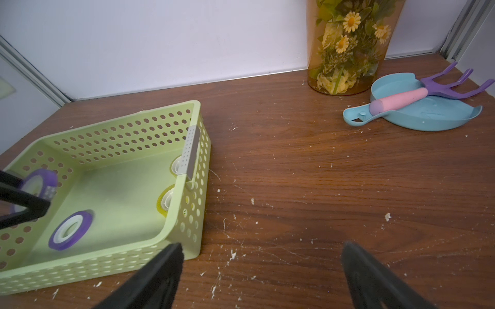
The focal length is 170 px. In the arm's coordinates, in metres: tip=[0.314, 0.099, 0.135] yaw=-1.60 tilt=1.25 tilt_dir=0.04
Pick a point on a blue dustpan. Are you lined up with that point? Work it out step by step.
Blue dustpan: at (435, 113)
Spot straight below the gripper: (284, 294)
Offset right in the picture ≈ 0.275 m
Offset up in the picture ≈ 0.219 m
Picture right, in the arm's axes = (cos(yaw), sin(yaw)) = (cos(-1.60), sin(-1.60)) = (-0.029, -1.000)
Picture up, in the arm's axes = (-sin(yaw), cos(yaw)) = (1.000, -0.029)
Move = offset right × picture right + offset up × picture up = 0.275 × (-0.029, -1.000) + 0.219 × (1.000, -0.029) = (0.211, -0.281) m
Goal = tip + move = (0.314, 0.099) + (0.211, -0.281) = (0.525, -0.182) m
Distance to move = √(0.211² + (-0.281)²) = 0.351 m
Lined up (within 0.02 m)? 0.351 ≥ 0.02, so no
